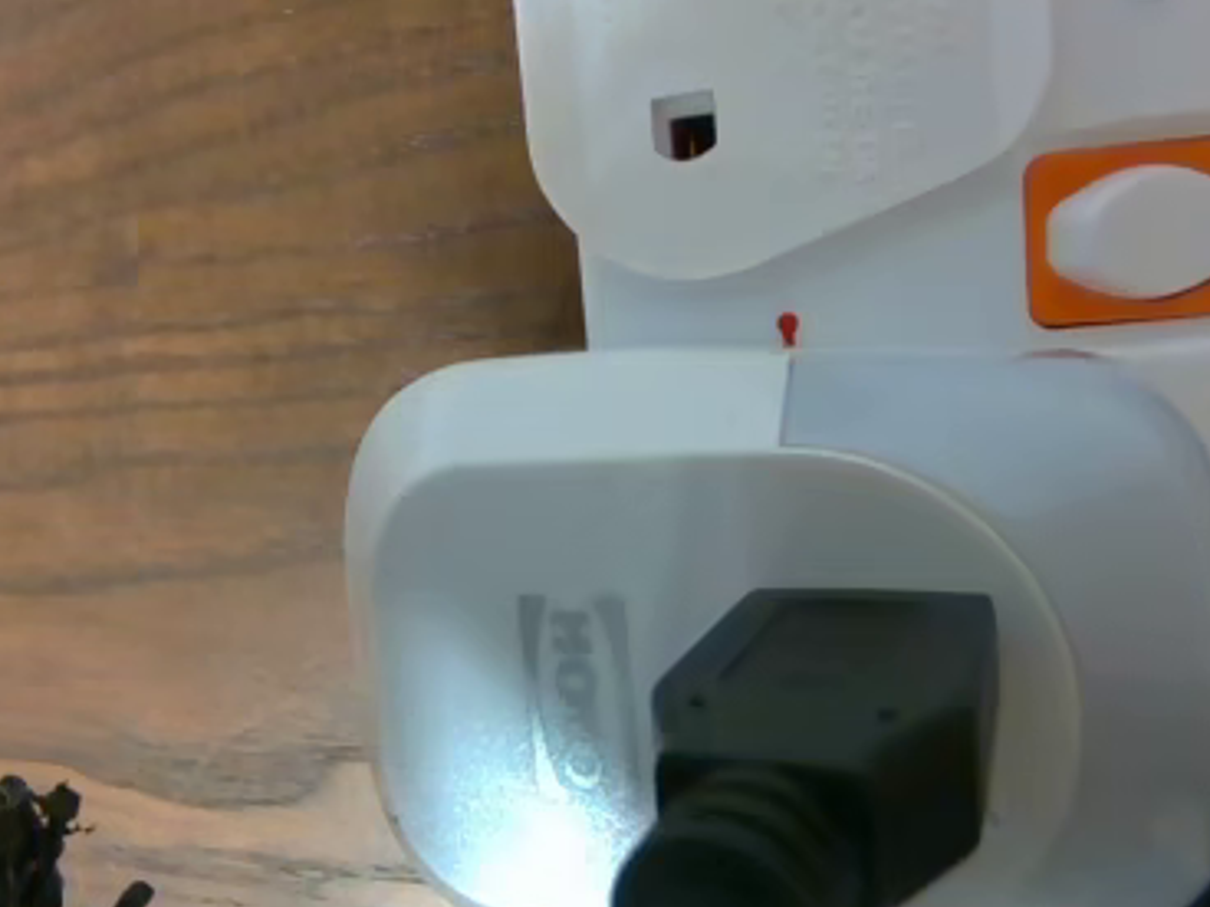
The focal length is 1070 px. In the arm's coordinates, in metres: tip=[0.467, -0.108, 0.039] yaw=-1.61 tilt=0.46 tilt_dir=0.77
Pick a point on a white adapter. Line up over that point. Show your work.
White adapter: at (912, 80)
Where the gripper would land: (546, 843)
Gap right in the picture ≈ 0.027 m
Gap up in the picture ≈ 0.067 m
Picture right, in the arm's axes = (cos(yaw), sin(yaw)) = (cos(-1.61), sin(-1.61)) = (-0.039, -0.999)
Picture up, in the arm's axes = (-sin(yaw), cos(yaw)) = (0.999, -0.039)
Move = gap right * picture right + gap up * picture up = 0.027 * (-0.039, -0.999) + 0.067 * (0.999, -0.039) = (0.066, -0.030) m
New position = tip + move = (0.467, -0.108) + (0.066, -0.030) = (0.533, -0.138) m
Distance to move = sqrt(0.066^2 + (-0.030)^2) = 0.072 m
Lined up to begin with (within 0.02 m)? 0.072 >= 0.02, so no
